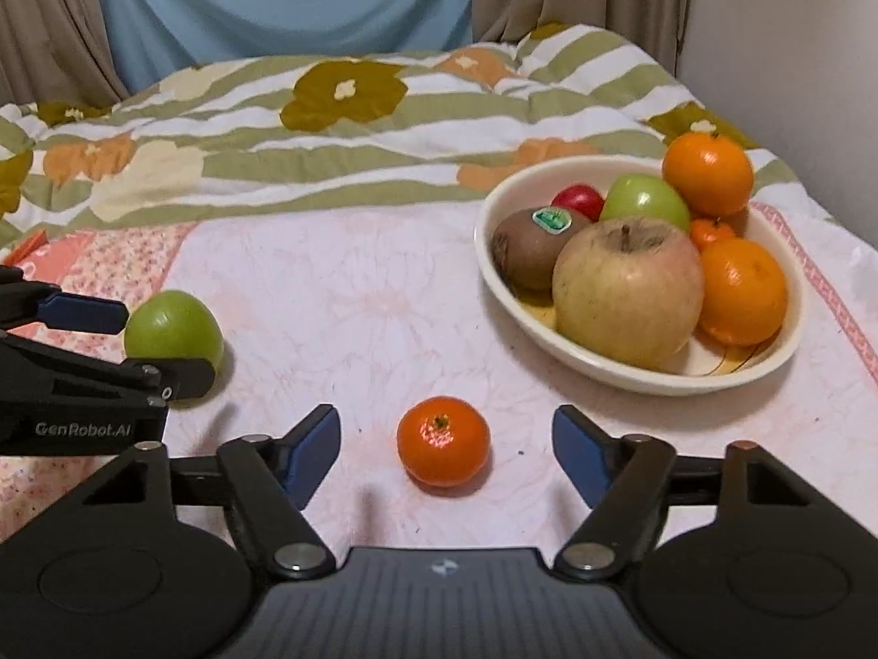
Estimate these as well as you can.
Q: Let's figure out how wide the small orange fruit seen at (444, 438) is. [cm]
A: My estimate is 3.7cm.
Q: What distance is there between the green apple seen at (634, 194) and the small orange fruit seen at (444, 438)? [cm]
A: Best guess: 17.2cm.
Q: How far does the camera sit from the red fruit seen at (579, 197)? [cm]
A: The camera is 29.6cm from the red fruit seen at (579, 197).
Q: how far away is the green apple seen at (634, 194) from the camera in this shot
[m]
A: 0.257m from the camera.
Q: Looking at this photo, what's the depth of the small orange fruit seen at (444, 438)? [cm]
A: The depth is 18.1cm.
